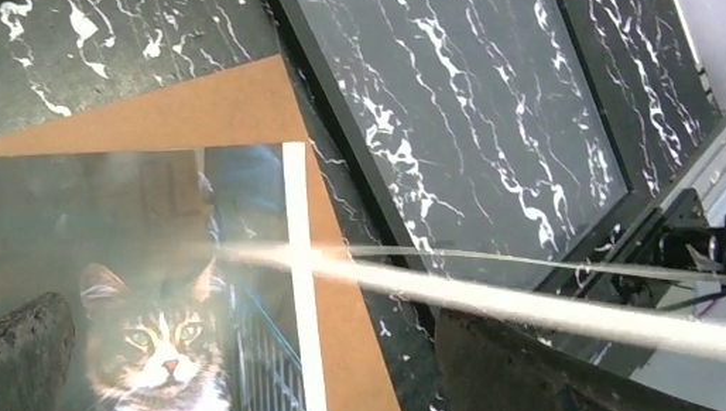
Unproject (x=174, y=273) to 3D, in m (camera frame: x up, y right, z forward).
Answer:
(-0.046, -0.127, 0.398)

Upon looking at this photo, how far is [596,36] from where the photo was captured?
726 mm

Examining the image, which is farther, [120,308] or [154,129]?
[154,129]

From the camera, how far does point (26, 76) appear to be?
34.9 centimetres

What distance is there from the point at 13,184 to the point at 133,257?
3.42 inches

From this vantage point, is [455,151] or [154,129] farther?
[455,151]

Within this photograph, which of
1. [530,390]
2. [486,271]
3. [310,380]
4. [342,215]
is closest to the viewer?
[530,390]

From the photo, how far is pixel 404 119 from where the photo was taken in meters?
0.54

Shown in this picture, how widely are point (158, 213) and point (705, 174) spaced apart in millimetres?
734

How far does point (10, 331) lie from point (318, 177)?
0.38m

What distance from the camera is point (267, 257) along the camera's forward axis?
444 millimetres

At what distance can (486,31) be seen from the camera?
61.4 cm

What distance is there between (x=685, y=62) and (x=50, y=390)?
2.901 ft

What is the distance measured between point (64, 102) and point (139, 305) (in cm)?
13.9

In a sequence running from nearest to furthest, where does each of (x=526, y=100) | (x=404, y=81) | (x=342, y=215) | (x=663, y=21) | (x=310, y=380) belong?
(x=310, y=380)
(x=342, y=215)
(x=404, y=81)
(x=526, y=100)
(x=663, y=21)

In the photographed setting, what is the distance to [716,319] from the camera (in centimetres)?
84.7

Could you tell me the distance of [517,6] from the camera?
0.65 metres

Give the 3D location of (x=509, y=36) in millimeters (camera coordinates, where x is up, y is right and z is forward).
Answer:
(165, 139, 633)

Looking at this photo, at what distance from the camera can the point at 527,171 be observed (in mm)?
639

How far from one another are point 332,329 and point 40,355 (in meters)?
0.37

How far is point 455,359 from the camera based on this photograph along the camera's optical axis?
138 millimetres

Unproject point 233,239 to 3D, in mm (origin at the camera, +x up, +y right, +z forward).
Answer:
(-24, -93, 428)
